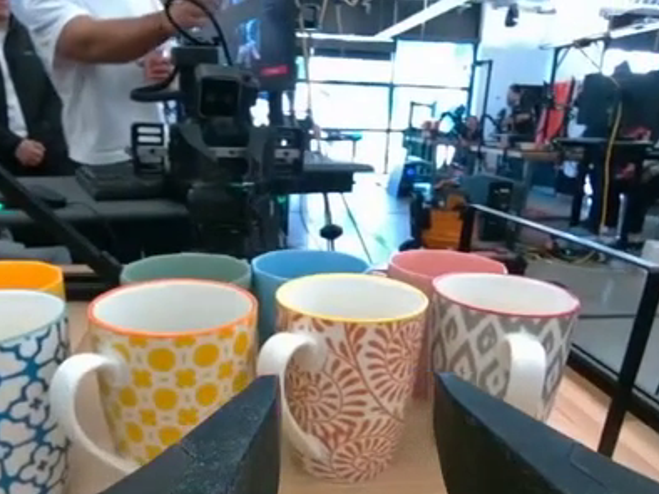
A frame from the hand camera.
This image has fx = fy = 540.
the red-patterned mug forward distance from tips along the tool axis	6 inches
